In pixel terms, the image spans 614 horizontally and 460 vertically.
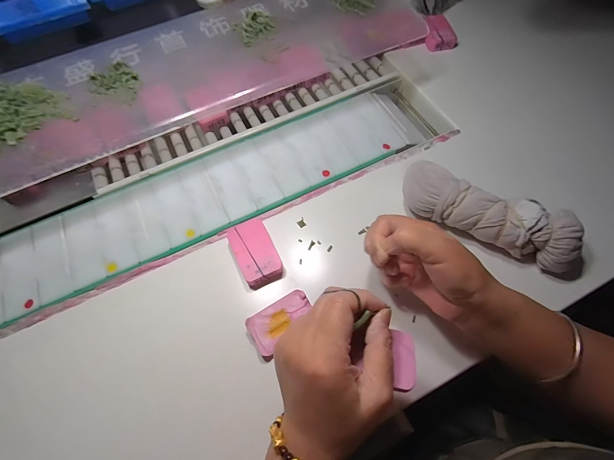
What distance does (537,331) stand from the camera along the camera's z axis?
25.5 centimetres

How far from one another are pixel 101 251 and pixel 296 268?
238 mm

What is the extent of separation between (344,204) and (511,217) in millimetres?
187

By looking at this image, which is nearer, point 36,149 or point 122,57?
point 36,149

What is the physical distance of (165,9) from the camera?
589 millimetres

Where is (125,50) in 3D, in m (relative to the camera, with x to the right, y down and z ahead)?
(-0.227, -0.226, 0.385)

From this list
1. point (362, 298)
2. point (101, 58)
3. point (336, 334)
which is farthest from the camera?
point (101, 58)

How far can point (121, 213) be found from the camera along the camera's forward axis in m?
0.394

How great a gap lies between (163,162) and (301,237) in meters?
0.236

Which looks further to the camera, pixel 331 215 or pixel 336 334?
pixel 331 215

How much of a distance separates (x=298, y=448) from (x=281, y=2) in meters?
0.509

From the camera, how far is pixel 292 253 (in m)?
0.372

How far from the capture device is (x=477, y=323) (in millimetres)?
267

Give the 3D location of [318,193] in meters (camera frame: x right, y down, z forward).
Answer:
(0.016, -0.048, 0.408)

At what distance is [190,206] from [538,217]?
1.300 ft

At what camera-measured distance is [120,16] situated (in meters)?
0.585

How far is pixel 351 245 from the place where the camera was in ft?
1.223

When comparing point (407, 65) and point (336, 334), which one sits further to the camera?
point (407, 65)

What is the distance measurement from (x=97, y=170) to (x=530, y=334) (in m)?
0.544

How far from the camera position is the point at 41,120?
1.099 ft

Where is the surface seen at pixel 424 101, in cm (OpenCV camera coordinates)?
(18.7, -20.5, 49.1)

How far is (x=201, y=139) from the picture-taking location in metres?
0.459

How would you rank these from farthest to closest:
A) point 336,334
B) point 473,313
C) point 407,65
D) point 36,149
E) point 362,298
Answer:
point 407,65 > point 36,149 > point 473,313 > point 362,298 > point 336,334
